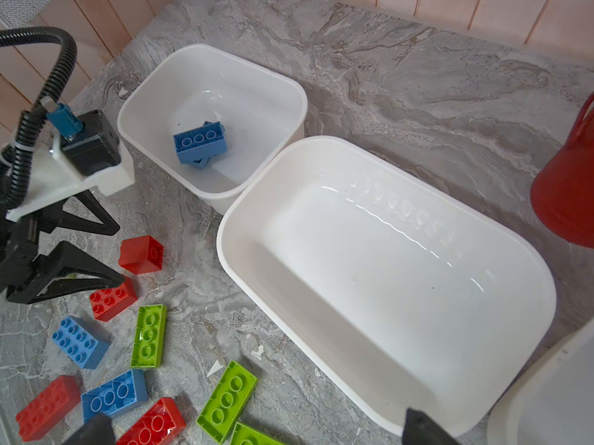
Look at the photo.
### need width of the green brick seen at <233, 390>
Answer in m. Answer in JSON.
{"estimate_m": 0.032}

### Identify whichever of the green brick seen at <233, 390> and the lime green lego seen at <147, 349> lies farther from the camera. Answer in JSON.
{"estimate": "lime green lego"}

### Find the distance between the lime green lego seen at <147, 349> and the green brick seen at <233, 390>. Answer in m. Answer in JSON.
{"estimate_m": 0.114}

